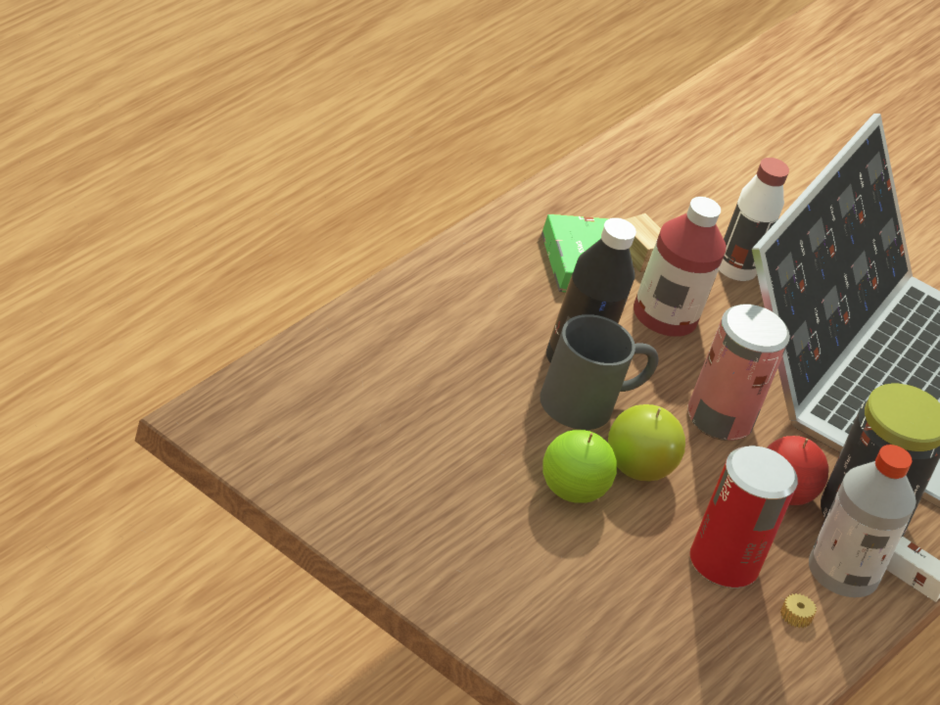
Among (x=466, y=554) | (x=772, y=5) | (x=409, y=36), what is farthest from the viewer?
(x=772, y=5)

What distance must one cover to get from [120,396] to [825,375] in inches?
40.50

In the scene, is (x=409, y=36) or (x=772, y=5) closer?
(x=409, y=36)

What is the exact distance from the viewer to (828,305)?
10.023 feet

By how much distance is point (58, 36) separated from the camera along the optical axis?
4249 mm

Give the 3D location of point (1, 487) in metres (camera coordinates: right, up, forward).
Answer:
(-0.536, -0.154, 3.577)

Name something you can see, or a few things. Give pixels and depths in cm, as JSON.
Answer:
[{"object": "bottle", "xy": [681, 270], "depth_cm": 301.7}]

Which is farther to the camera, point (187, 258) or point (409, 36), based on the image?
point (409, 36)

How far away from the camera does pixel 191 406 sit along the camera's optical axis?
9.266 ft

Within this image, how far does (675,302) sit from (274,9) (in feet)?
4.999

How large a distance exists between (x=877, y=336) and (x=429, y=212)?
3.734ft

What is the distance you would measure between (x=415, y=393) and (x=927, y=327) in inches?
22.59

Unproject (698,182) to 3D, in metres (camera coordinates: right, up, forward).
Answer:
(0.240, 0.178, 3.275)

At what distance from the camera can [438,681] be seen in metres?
3.515

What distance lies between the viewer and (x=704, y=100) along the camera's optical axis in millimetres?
3393

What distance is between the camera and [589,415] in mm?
2921

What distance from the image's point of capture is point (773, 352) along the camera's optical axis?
2.898 meters

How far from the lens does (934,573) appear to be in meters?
2.863
